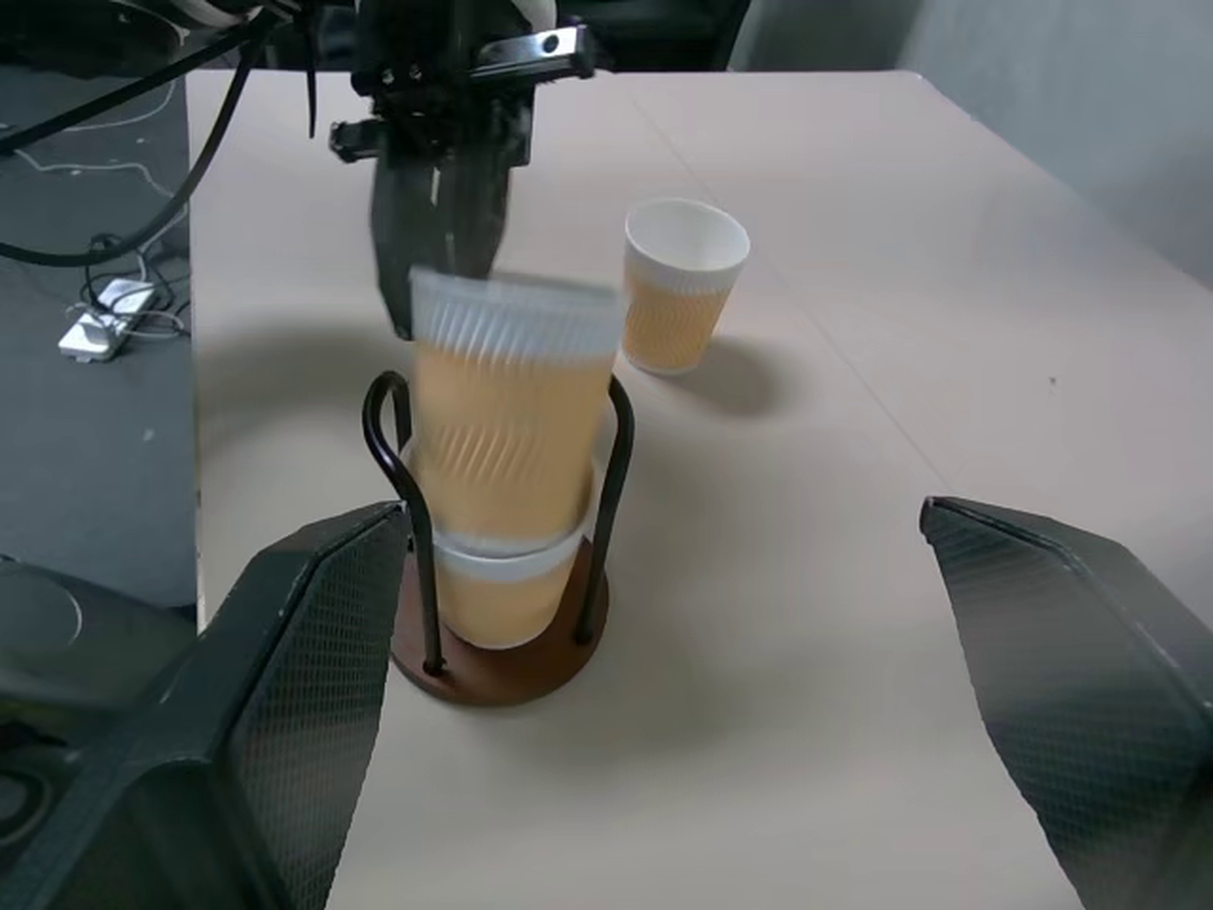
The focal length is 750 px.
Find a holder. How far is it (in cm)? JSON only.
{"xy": [461, 673], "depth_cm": 31.1}
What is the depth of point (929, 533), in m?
0.102
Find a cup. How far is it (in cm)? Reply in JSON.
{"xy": [664, 273], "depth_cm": 40.5}
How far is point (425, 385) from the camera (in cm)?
22.8
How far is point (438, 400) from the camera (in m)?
0.226
